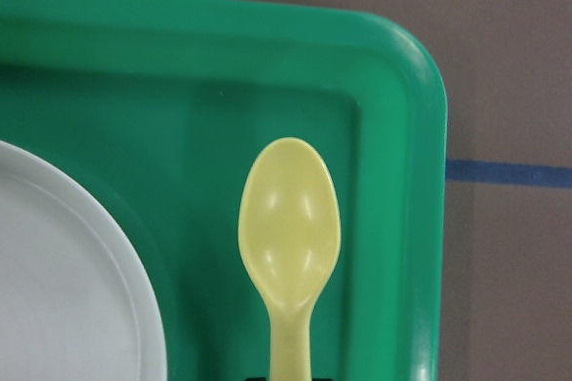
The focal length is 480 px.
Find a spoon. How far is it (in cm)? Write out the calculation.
Pixel: (289, 225)
Opposite edges: (244, 265), (335, 265)
Size in pixels = 335 - 244 = 91 px
Physical size: about 3.2 cm
Depth = focal length * physical size / size in pixels = 480 * 3.2 / 91 = 16.9 cm
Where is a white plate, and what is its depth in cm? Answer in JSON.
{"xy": [31, 266], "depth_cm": 19.2}
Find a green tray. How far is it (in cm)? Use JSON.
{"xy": [404, 217], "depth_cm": 18.9}
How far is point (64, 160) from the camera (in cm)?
20.2
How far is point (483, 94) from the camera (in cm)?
22.8
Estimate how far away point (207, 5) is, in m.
0.179
